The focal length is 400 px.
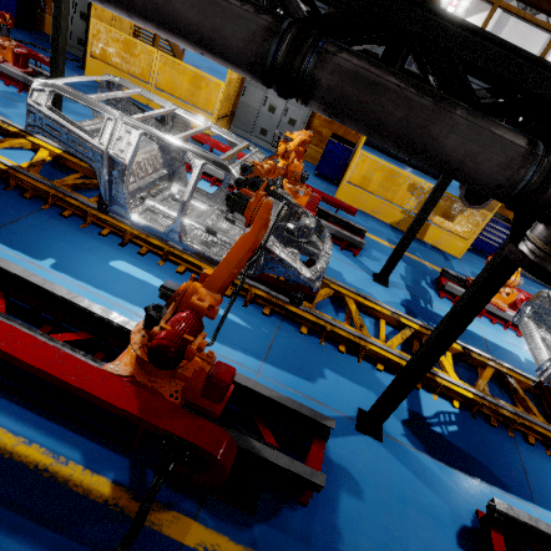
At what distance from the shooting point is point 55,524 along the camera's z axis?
319 cm

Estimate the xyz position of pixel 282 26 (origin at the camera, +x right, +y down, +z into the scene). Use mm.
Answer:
(55, -1737, 2785)

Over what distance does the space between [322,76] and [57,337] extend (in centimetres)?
367

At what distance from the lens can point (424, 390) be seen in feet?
19.9

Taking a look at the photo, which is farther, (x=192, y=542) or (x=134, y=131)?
(x=134, y=131)

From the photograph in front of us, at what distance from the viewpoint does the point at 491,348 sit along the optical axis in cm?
788

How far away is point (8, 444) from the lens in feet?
11.6

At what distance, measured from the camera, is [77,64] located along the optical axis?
1223cm

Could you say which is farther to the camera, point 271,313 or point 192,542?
point 271,313

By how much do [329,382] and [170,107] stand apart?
4821 millimetres

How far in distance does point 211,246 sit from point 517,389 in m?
5.78

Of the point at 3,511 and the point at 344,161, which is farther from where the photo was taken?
the point at 344,161

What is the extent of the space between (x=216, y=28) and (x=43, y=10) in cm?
1427

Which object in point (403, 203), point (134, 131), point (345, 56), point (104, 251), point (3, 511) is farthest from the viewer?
point (403, 203)

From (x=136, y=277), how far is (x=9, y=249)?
1572mm

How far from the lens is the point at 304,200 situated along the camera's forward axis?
29.0 feet

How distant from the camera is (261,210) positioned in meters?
4.02

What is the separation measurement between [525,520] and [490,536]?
48cm

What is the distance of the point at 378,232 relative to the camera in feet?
34.6

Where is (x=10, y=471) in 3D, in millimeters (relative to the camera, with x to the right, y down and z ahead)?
(-2165, 1609, 3369)

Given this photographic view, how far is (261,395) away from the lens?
4551 mm

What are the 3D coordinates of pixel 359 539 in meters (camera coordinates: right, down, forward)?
(0.84, 2.61, 3.92)

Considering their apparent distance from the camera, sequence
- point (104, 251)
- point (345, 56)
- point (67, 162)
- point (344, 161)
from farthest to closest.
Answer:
point (344, 161), point (67, 162), point (104, 251), point (345, 56)
